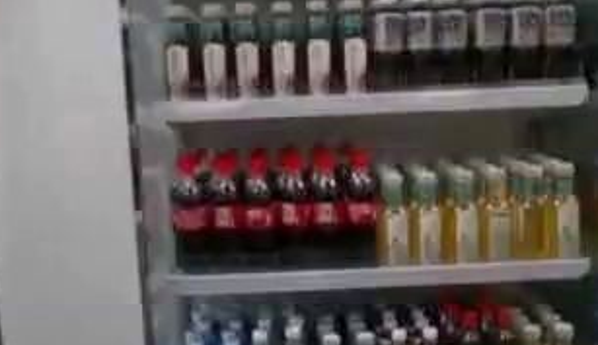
Operator: Which one is deeper in the image, the point at (232, 334) or the point at (100, 191)?
Robot: the point at (100, 191)
Operator: Quick one: depth of the point at (94, 248), in meters?
Robot: approximately 1.90 m
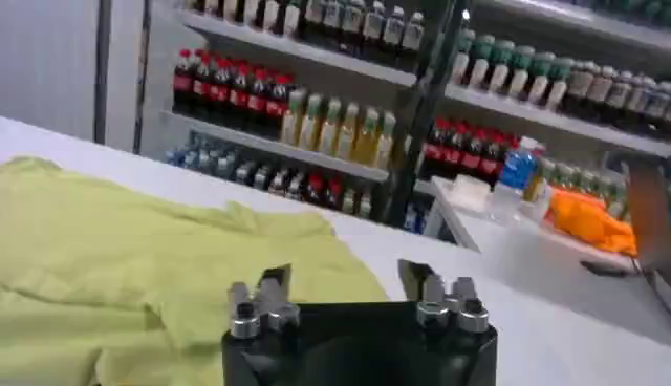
Operator: Which one is deeper in the image, the point at (636, 231) or the point at (206, 31)?
Robot: the point at (206, 31)
Operator: Quick one: depth of the point at (134, 87), in meters?
Robot: approximately 1.86 m
